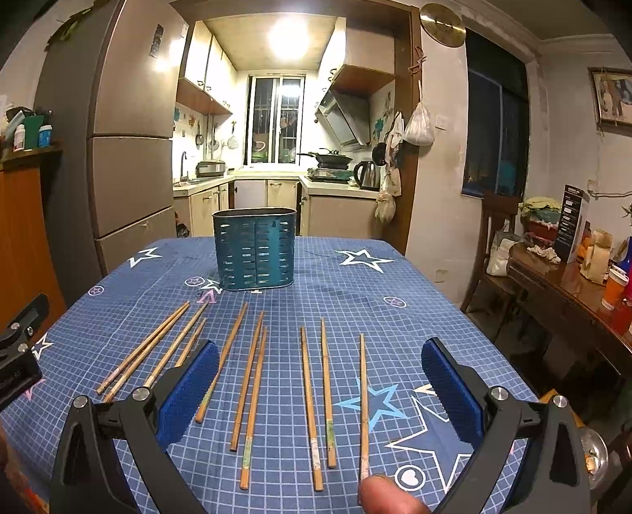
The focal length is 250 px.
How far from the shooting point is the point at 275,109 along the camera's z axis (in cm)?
306.9

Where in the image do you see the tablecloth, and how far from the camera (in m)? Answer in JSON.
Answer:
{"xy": [361, 291], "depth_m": 0.472}

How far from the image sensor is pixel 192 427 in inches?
7.25

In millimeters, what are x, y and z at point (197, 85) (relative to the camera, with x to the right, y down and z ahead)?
(-998, -1453, 1586)

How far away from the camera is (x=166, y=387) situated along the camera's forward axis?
0.07 m

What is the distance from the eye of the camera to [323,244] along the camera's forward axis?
724 millimetres

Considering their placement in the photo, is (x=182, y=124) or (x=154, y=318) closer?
(x=154, y=318)

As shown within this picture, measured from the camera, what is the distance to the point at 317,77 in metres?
2.85

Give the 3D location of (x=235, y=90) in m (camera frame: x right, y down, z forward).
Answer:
(-1.087, -2.271, 2.749)

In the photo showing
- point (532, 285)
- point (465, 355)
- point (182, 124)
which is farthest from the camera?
point (182, 124)

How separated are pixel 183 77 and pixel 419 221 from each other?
1.97 meters

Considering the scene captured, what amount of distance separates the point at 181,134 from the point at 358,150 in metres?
1.89

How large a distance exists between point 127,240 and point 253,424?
2.956ft

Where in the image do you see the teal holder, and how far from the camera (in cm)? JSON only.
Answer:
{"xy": [255, 250], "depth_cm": 44.0}

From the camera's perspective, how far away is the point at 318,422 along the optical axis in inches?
8.29

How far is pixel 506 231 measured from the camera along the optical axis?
146.4 cm

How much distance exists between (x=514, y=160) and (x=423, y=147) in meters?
1.01

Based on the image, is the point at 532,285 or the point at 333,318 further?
the point at 532,285

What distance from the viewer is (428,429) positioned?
0.19m
